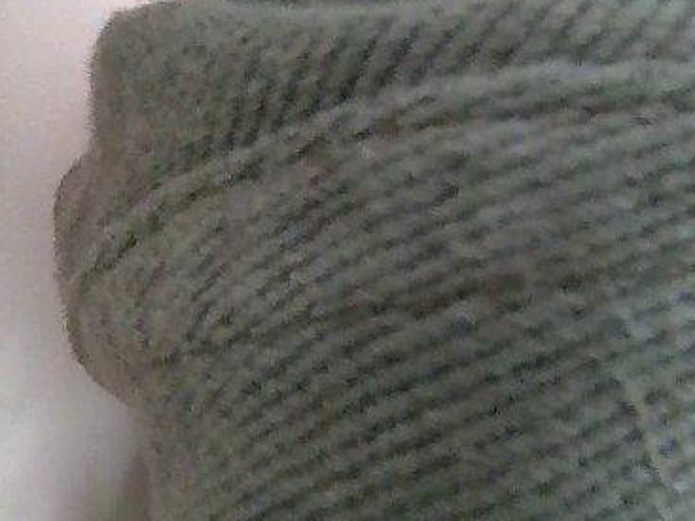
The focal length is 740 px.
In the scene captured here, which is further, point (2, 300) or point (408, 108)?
point (2, 300)

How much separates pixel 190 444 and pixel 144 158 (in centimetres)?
2.4

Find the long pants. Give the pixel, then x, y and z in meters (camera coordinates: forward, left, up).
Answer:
(504,326), at (0.052, -0.011, -0.005)

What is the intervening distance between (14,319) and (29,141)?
32mm

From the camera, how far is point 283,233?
57 mm

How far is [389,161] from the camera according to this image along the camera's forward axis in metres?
0.054

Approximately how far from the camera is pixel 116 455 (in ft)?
0.507

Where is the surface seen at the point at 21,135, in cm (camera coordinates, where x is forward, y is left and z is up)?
(13.9, 5.7, 2.2)

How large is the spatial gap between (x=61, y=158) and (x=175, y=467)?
0.310ft

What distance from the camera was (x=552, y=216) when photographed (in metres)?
0.051

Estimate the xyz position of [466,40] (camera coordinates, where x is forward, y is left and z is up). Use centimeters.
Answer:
(5.4, -0.9, 1.6)

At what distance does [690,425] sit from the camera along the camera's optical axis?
53mm

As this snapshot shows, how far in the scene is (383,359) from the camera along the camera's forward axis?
0.054 metres

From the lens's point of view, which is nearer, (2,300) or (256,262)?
(256,262)

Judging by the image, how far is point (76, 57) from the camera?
145 mm

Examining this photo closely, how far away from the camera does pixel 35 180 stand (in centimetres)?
14.1

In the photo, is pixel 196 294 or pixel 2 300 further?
pixel 2 300

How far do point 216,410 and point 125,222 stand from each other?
18mm
